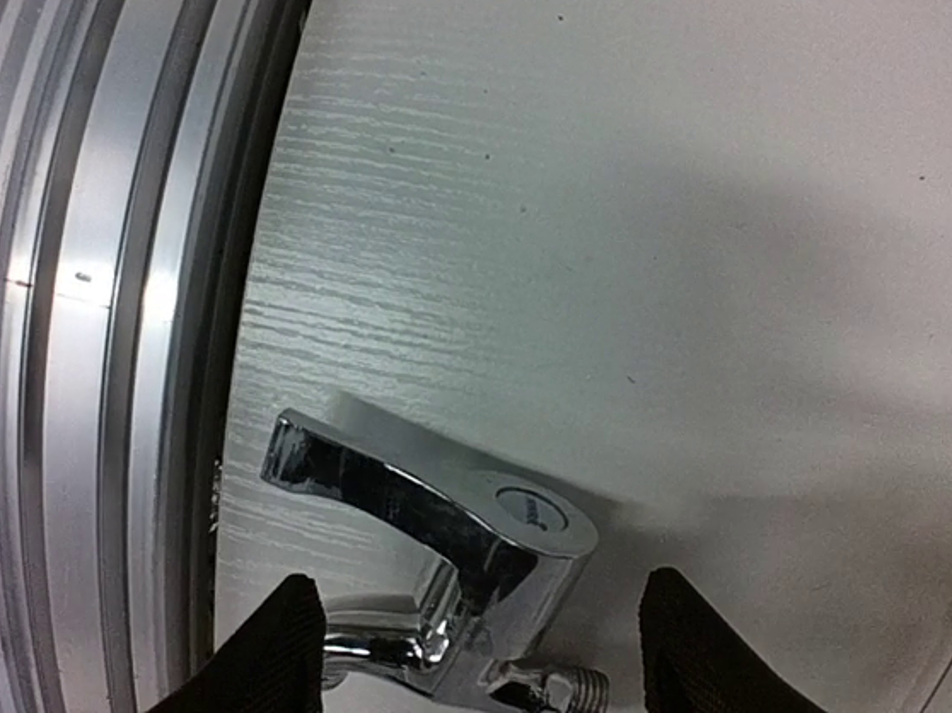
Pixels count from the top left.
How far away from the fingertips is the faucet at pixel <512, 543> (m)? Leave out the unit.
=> 0.011
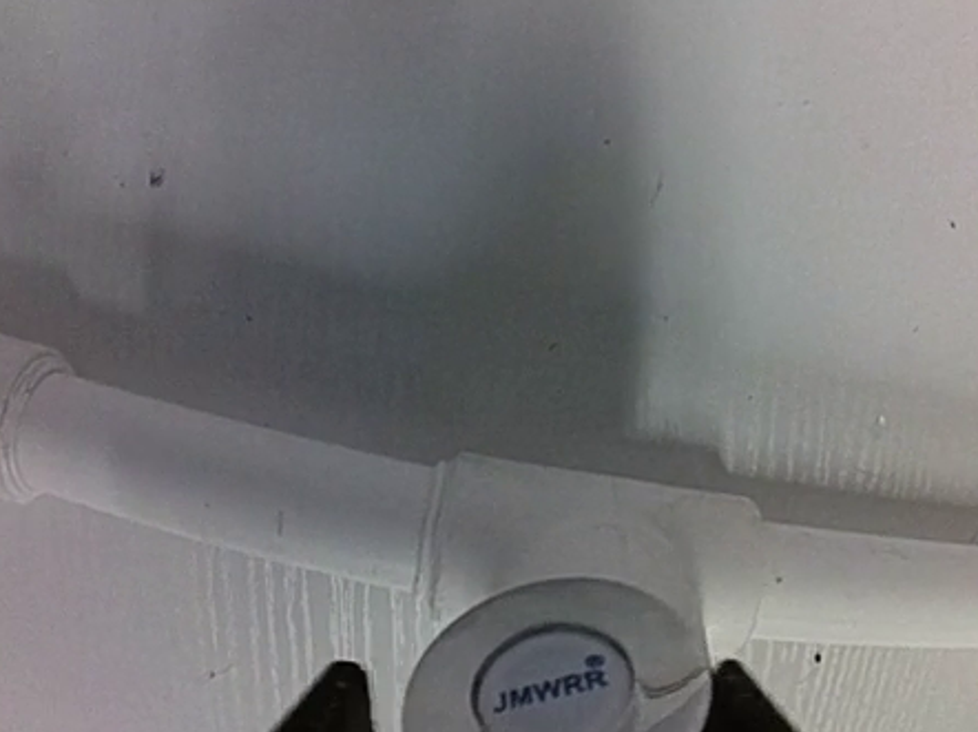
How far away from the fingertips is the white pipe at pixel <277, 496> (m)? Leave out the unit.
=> 0.065
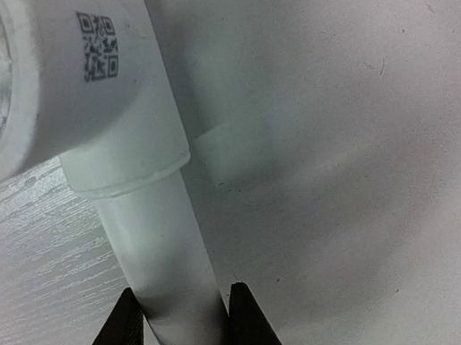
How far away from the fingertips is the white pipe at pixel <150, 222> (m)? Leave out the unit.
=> 0.040
